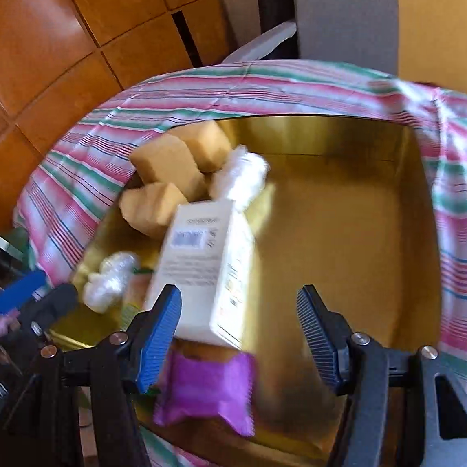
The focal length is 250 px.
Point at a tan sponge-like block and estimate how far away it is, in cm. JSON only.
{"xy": [166, 158], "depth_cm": 21.2}
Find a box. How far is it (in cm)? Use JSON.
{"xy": [206, 250], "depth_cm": 16.1}
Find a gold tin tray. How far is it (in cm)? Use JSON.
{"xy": [342, 217], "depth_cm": 20.8}
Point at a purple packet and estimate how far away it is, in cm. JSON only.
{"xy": [199, 388], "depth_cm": 12.2}
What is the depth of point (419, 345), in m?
0.11
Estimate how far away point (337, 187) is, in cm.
22.7
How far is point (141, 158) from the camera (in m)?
0.21
